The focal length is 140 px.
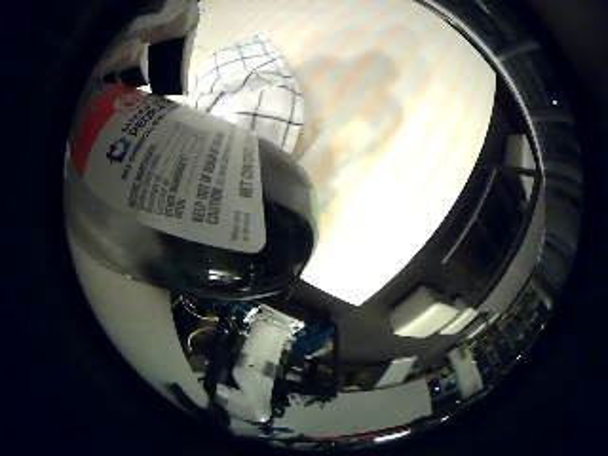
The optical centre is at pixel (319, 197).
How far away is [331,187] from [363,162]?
0.267 ft

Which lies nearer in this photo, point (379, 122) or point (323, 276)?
point (379, 122)

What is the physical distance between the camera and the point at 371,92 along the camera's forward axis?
10.07 inches

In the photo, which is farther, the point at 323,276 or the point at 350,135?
the point at 323,276

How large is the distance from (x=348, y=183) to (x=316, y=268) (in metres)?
0.217

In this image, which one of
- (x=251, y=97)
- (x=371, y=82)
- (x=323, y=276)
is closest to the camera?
(x=251, y=97)

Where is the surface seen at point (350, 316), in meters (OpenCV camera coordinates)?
(0.267, 1.247, 1.070)

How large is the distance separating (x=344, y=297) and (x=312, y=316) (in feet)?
3.426

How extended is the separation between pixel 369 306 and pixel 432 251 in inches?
29.54

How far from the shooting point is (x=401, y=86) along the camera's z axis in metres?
0.249

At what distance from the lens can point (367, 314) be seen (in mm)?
1059

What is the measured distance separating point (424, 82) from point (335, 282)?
21.12 inches

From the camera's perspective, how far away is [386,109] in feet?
0.850

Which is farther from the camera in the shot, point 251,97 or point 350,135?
point 350,135

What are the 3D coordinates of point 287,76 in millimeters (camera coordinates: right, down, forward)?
(-65, -206, 220)

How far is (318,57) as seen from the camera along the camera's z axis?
250 mm

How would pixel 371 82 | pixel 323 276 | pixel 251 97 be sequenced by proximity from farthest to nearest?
pixel 323 276 → pixel 371 82 → pixel 251 97

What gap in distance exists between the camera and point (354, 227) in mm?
296

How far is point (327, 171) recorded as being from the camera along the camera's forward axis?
0.283 meters

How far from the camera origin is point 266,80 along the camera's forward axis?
0.200 m

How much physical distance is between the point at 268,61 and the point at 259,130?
166mm

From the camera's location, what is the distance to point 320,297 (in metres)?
1.040

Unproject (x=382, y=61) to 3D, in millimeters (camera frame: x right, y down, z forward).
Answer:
(137, -288, 242)
